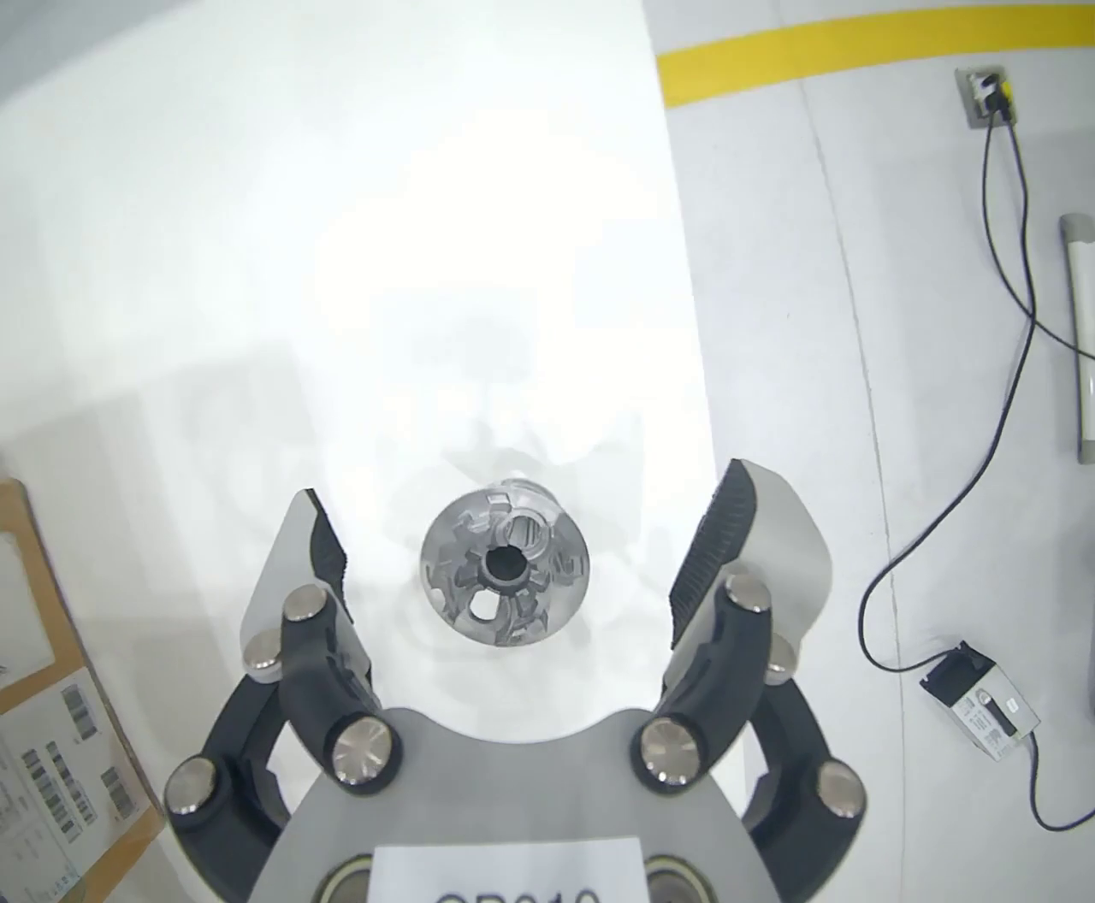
Input: How wide is the spool, so I know how far to open the claw? Use a full sentence.
Output: The span of the spool from edge to edge is 5.5 centimeters.
Input: Please report the distance between the lens and the spool. Use a full sentence.
Output: The photo places the spool at a depth of 13.8 centimeters.
Input: distance the spool located at x=504, y=569 and the smooth white table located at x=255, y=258
Use a full sentence.
Output: The straight-line distance between the spool and the smooth white table is 17.3 centimeters.
